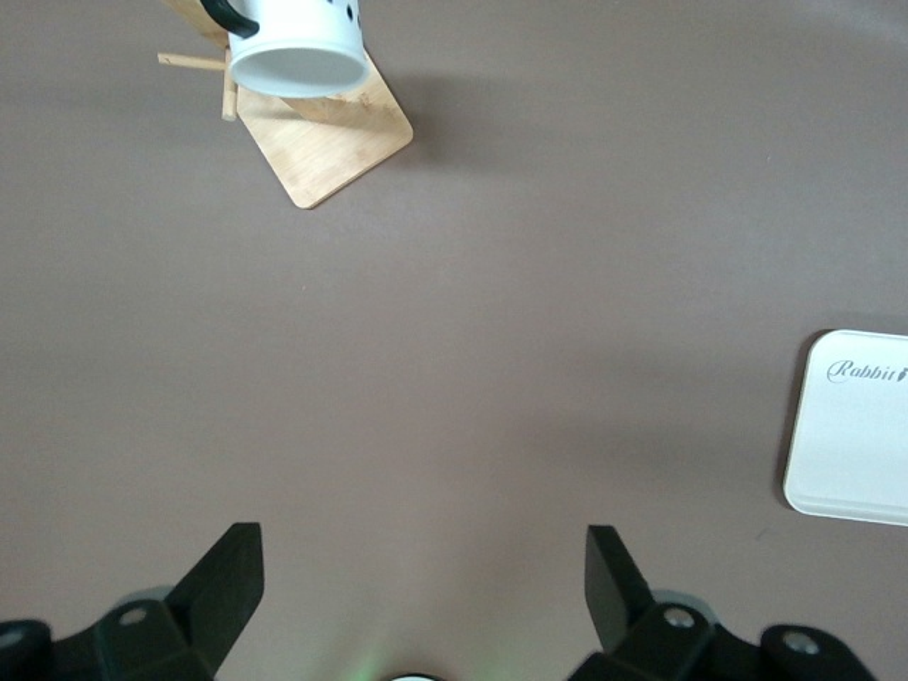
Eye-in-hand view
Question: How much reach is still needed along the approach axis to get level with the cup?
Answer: around 7.8 inches

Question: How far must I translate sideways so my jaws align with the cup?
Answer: 3.7 inches left

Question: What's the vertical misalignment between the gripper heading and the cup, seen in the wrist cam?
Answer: 9.1 inches up

